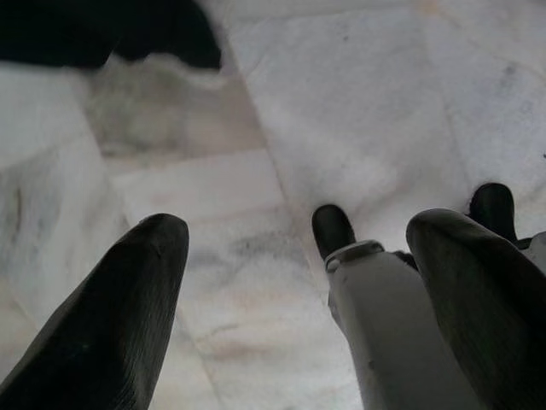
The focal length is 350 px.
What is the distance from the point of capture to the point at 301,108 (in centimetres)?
61.5

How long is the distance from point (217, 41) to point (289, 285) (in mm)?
461

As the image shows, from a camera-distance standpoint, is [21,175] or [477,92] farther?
[21,175]

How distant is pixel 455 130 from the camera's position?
602 mm

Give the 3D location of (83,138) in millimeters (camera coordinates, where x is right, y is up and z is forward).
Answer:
(-371, 128, 661)

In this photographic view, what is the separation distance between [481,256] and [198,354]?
0.703 metres

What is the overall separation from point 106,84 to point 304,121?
0.377 meters

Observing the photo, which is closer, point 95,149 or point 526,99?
point 526,99

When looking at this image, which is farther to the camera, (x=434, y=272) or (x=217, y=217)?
(x=217, y=217)

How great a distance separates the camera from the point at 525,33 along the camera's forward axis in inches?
22.87

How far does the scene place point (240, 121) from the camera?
24.57 inches

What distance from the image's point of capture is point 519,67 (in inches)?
23.09

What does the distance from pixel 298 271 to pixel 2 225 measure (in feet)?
1.985

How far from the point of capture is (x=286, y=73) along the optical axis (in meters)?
0.612

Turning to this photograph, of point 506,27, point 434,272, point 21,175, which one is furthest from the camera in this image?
point 21,175

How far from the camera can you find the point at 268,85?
615 mm

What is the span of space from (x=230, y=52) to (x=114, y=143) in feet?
0.906

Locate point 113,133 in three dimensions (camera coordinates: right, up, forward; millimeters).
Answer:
(-309, 136, 653)

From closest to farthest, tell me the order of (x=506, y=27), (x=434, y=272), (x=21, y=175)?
1. (x=434, y=272)
2. (x=506, y=27)
3. (x=21, y=175)

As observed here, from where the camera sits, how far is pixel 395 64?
59.9 cm

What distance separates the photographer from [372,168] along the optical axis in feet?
2.019

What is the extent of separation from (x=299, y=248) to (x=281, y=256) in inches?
1.50

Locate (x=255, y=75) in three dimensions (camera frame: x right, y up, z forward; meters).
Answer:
(-0.037, 0.231, 0.615)
